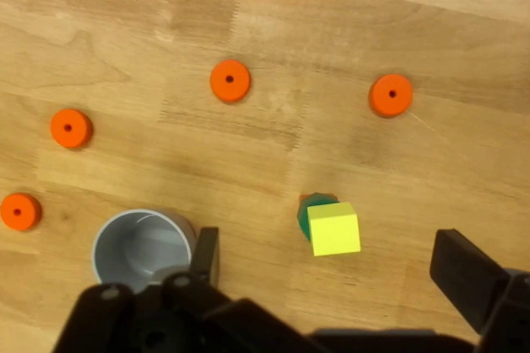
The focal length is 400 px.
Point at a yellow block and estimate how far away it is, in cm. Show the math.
Pixel: (334, 232)
Opposite edges: (330, 203), (336, 253)
Span in the image = √((336 - 330)² + (253 - 203)²) = 50 px
Actual span ≈ 3.9 cm
Distance from the camera = focal length · actual span / span in the image = 400 · 3.9 / 50 = 31.2 cm
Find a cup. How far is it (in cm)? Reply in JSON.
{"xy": [143, 249], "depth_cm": 39.5}
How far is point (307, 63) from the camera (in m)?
0.369
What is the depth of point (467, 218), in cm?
38.0
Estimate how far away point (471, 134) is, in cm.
37.0
